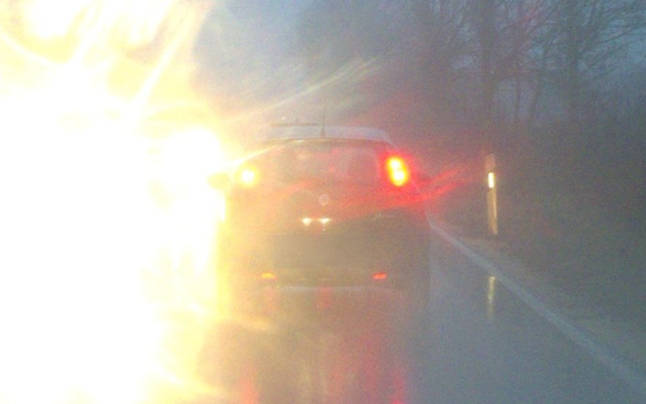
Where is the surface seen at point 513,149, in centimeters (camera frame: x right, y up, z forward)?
(246, 67, 3171)

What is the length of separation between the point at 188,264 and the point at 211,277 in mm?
236

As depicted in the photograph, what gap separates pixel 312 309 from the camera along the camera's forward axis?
1813 centimetres

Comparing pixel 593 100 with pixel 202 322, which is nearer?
pixel 202 322

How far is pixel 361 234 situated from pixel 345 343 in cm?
81

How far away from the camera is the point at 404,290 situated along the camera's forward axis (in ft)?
59.8

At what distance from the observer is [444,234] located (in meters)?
18.1

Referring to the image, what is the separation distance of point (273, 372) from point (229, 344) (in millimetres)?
407

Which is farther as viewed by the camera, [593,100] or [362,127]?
[593,100]

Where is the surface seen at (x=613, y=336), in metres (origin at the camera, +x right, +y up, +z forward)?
(2.09, -0.96, 17.71)

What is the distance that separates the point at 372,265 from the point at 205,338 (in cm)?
134

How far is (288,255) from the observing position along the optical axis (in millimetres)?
18199

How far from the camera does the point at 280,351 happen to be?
59.5 ft

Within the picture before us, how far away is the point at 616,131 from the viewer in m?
50.4

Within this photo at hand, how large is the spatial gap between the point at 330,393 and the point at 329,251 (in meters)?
1.04

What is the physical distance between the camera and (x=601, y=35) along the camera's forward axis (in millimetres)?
50264

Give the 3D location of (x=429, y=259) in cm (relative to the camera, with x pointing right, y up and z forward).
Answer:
(79, -43, 1826)

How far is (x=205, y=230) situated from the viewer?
59.5 ft

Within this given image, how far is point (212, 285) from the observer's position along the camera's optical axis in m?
18.2

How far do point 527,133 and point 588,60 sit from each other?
1910 centimetres
